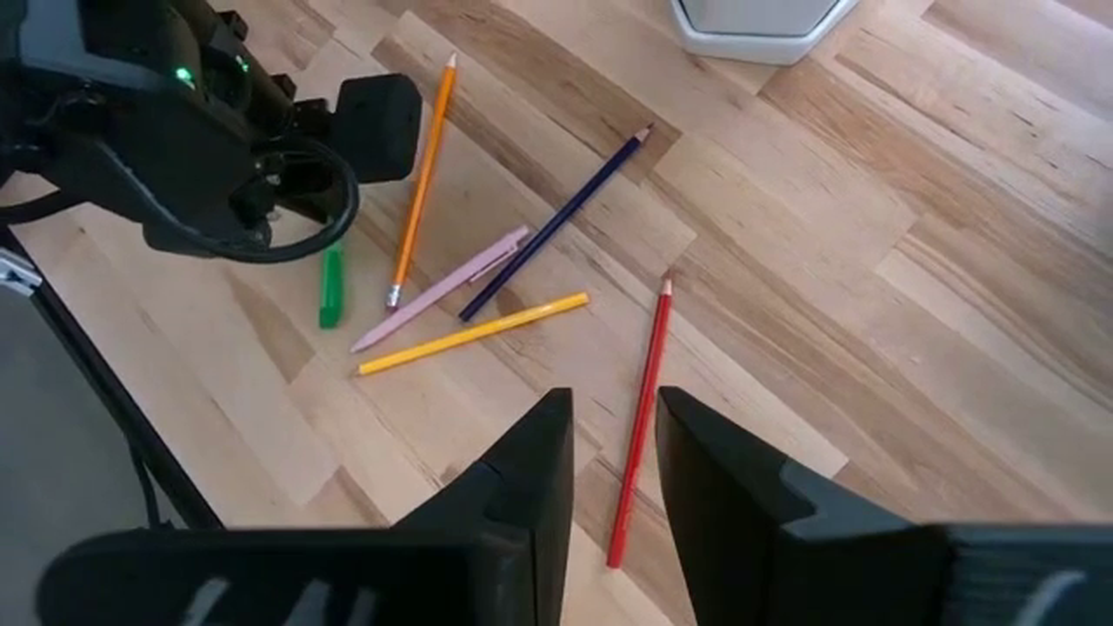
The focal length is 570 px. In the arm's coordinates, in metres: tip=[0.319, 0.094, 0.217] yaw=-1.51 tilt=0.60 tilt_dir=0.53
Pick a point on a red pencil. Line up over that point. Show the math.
Red pencil: at (658, 336)
Where the gripper would land: (702, 407)
Offset right in the picture ≈ -0.024 m
Offset up in the picture ≈ 0.042 m
Picture right, in the arm's axes = (cos(yaw), sin(yaw)) = (cos(-1.51), sin(-1.51)) = (0.061, -0.998)
Picture up, in the arm's axes = (-sin(yaw), cos(yaw)) = (0.998, 0.061)
Move = offset right × picture right + offset up × picture up = -0.024 × (0.061, -0.998) + 0.042 × (0.998, 0.061) = (0.040, 0.027) m
New position = tip + move = (0.319, 0.094) + (0.040, 0.027) = (0.359, 0.121) m
Distance to move = √(0.040² + 0.027²) = 0.048 m
Lined up already (within 0.02 m)? 0.048 ≥ 0.02, so no
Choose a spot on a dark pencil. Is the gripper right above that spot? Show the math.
Dark pencil: at (635, 141)
Where the gripper would land: (702, 407)
Offset right in the picture ≈ -0.034 m
Offset up in the picture ≈ 0.164 m
Picture right, in the arm's axes = (cos(yaw), sin(yaw)) = (cos(-1.51), sin(-1.51)) = (0.061, -0.998)
Picture up, in the arm's axes = (-sin(yaw), cos(yaw)) = (0.998, 0.061)
Move = offset right × picture right + offset up × picture up = -0.034 × (0.061, -0.998) + 0.164 × (0.998, 0.061) = (0.162, 0.044) m
New position = tip + move = (0.319, 0.094) + (0.162, 0.044) = (0.481, 0.138) m
Distance to move = √(0.162² + 0.044²) = 0.168 m
Lined up (within 0.02 m)? 0.168 ≥ 0.02, so no
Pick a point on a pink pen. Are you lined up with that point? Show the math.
Pink pen: at (480, 263)
Where the gripper would land: (702, 407)
Offset right in the picture ≈ -0.137 m
Offset up in the picture ≈ 0.092 m
Picture right, in the arm's axes = (cos(yaw), sin(yaw)) = (cos(-1.51), sin(-1.51)) = (0.061, -0.998)
Picture up, in the arm's axes = (-sin(yaw), cos(yaw)) = (0.998, 0.061)
Move = offset right × picture right + offset up × picture up = -0.137 × (0.061, -0.998) + 0.092 × (0.998, 0.061) = (0.083, 0.142) m
New position = tip + move = (0.319, 0.094) + (0.083, 0.142) = (0.402, 0.236) m
Distance to move = √(0.083² + 0.142²) = 0.164 m
Lined up (within 0.02 m)? 0.164 ≥ 0.02, so no
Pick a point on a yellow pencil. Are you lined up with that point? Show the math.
Yellow pencil: at (562, 305)
Where the gripper would land: (702, 407)
Offset right in the picture ≈ -0.081 m
Offset up in the picture ≈ 0.062 m
Picture right, in the arm's axes = (cos(yaw), sin(yaw)) = (cos(-1.51), sin(-1.51)) = (0.061, -0.998)
Picture up, in the arm's axes = (-sin(yaw), cos(yaw)) = (0.998, 0.061)
Move = offset right × picture right + offset up × picture up = -0.081 × (0.061, -0.998) + 0.062 × (0.998, 0.061) = (0.057, 0.085) m
New position = tip + move = (0.319, 0.094) + (0.057, 0.085) = (0.376, 0.179) m
Distance to move = √(0.057² + 0.085²) = 0.102 m
Lined up (within 0.02 m)? 0.102 ≥ 0.02, so no
